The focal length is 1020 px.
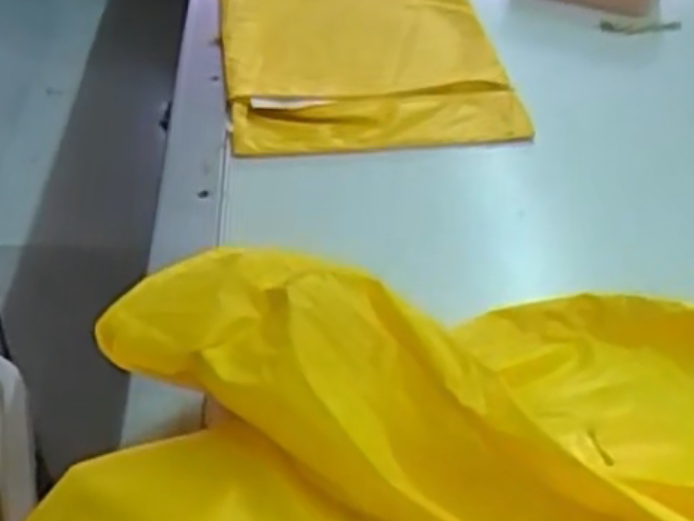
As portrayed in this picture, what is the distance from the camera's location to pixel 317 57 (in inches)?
38.32

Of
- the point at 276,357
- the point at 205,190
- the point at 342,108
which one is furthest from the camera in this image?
the point at 342,108

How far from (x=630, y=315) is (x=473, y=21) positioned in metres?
0.489

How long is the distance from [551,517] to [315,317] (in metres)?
0.159

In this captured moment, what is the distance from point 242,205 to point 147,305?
292mm

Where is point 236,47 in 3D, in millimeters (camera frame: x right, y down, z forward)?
(-109, -210, 987)

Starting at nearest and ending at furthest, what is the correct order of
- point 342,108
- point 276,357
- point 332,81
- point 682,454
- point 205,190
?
point 276,357 → point 682,454 → point 205,190 → point 342,108 → point 332,81

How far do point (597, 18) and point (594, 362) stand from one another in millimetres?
565

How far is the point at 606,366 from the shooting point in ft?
2.186

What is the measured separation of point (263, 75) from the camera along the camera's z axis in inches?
38.36

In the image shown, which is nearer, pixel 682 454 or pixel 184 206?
pixel 682 454

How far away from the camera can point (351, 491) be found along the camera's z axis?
0.542 m

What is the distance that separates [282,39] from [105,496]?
0.538m

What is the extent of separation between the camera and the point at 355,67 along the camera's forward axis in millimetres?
975

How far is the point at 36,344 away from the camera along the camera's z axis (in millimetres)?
1893

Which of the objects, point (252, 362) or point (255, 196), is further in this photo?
point (255, 196)

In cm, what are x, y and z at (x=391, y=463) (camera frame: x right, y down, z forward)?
(2.3, 10.4, 52.8)

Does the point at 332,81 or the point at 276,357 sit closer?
the point at 276,357

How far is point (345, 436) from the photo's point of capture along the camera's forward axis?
1.743 feet

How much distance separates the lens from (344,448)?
53.5 cm

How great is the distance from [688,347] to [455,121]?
1.059 feet

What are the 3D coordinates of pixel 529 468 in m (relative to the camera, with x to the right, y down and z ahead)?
(0.089, 0.101, 0.504)

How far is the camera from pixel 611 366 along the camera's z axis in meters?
0.665
